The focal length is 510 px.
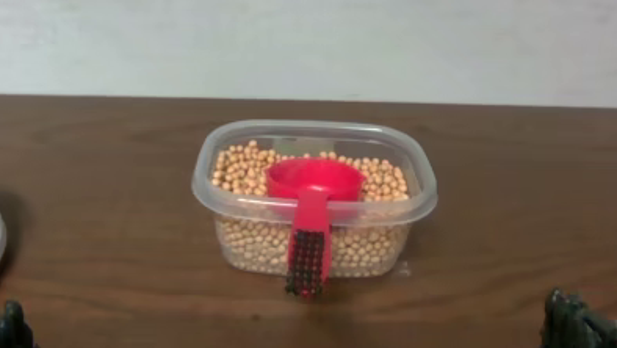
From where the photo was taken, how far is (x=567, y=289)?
14.25 inches

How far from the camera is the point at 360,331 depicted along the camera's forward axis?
31.7cm

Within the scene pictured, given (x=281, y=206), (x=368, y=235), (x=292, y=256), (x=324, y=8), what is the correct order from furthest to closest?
1. (x=324, y=8)
2. (x=368, y=235)
3. (x=281, y=206)
4. (x=292, y=256)

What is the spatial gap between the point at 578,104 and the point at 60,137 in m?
0.610

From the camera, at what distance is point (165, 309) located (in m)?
0.321

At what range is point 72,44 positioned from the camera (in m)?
0.567

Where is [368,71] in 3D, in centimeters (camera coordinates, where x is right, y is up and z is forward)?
(7.1, 12.2, 61.0)

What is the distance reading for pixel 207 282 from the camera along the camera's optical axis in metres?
0.344

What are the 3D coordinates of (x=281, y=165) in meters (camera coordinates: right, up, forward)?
(-0.020, 0.006, 0.353)

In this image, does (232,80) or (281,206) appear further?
(232,80)

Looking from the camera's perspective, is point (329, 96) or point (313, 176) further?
point (329, 96)

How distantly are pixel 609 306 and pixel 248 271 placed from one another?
0.244 meters

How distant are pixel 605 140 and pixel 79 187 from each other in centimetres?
54.6

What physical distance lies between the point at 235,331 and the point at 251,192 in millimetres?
93

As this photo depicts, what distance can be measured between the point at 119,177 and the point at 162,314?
0.176 meters

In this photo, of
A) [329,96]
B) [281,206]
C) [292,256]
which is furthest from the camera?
[329,96]

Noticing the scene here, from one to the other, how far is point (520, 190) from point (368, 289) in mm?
205

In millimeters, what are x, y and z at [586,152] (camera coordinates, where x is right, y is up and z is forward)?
(289, 22, 546)

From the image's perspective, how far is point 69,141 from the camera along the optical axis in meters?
0.503

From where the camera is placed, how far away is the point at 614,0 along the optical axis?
0.588m

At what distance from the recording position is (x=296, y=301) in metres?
0.335

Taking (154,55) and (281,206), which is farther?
(154,55)

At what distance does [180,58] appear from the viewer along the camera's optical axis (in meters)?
0.585
